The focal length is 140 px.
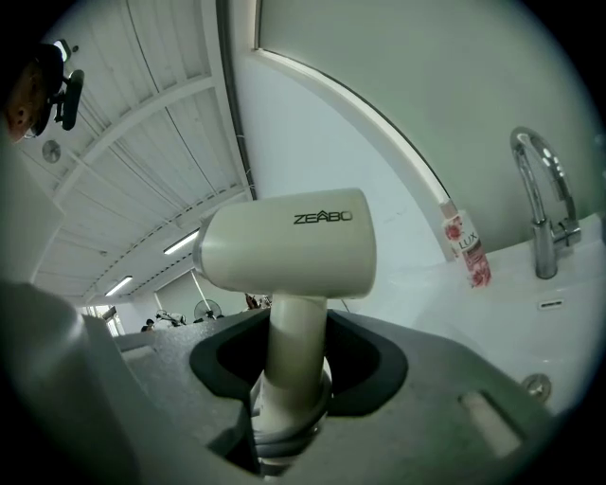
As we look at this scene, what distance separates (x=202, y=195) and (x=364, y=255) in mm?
2836

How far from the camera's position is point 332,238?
2.80 inches

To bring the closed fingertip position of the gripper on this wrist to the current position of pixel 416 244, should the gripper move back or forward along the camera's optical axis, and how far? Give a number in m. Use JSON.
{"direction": "forward", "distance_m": 0.293}

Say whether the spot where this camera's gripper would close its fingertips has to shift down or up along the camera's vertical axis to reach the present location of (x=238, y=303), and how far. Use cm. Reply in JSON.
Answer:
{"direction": "down", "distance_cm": 179.1}

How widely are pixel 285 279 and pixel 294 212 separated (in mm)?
39

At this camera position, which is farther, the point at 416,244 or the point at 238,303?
the point at 238,303

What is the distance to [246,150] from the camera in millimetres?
1679

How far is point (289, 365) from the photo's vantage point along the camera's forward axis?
72 millimetres

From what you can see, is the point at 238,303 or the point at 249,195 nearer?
the point at 249,195

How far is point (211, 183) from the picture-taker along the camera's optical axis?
6.672 ft

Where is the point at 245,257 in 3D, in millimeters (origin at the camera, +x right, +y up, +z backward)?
(-34, -9, -82)

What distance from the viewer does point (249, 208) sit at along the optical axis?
9.2cm

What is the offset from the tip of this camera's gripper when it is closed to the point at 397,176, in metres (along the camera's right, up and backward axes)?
(0.280, 0.242, -0.243)

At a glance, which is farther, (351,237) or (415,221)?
(415,221)

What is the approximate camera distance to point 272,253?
0.078 meters

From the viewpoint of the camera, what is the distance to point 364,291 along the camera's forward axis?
0.252 ft

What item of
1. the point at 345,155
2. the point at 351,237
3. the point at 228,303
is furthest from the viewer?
the point at 228,303

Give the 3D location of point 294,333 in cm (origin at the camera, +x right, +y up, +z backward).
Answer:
(-0.5, -5.6, -7.8)

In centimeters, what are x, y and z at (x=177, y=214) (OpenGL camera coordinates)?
(-226.5, 49.3, -207.9)

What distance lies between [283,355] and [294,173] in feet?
3.223

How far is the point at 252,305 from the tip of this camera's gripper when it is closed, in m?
2.024

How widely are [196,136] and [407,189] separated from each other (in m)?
2.095

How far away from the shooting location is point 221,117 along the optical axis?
3.953 ft

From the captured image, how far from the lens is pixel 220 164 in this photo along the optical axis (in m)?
1.807

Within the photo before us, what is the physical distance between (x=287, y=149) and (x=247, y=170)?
5.181ft

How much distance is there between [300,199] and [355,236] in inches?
1.53

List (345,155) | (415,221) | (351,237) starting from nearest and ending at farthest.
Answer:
(351,237)
(415,221)
(345,155)
